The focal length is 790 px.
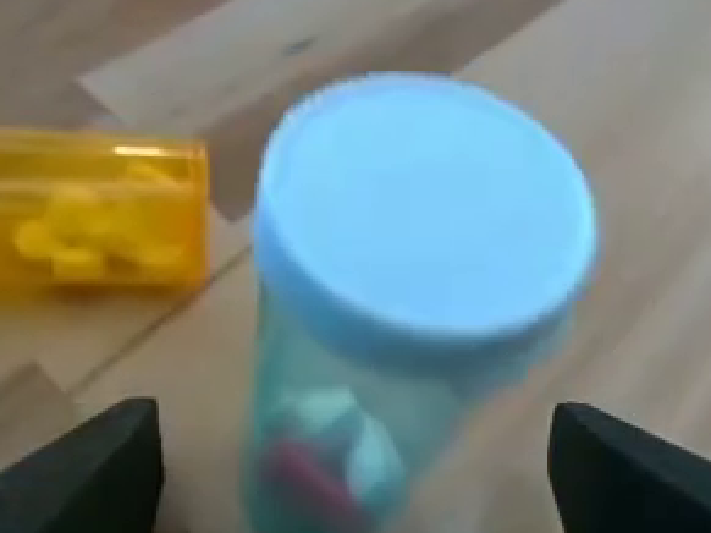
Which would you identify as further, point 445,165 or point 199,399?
point 199,399

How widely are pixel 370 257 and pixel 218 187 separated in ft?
0.293

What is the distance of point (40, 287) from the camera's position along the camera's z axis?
12.1cm

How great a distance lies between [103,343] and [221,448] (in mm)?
24

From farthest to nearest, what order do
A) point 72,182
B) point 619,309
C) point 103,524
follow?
point 619,309 > point 72,182 > point 103,524

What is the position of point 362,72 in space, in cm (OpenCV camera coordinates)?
(0.1, -3.9, 16.3)

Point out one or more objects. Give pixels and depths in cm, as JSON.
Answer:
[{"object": "upright pale-green bottle", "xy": [404, 309], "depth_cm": 5.3}]

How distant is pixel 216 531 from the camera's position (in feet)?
0.345

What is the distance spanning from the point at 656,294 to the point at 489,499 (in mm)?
52

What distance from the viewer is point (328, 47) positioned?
0.541 feet

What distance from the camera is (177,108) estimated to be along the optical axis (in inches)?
5.84

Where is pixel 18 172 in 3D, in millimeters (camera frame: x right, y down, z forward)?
(-46, -13, 106)

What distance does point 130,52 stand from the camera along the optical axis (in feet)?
0.507

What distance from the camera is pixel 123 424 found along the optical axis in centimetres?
9.3

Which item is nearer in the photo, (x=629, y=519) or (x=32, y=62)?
(x=629, y=519)

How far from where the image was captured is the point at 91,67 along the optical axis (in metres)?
0.151

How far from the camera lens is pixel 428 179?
58mm

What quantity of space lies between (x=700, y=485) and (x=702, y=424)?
0.053m
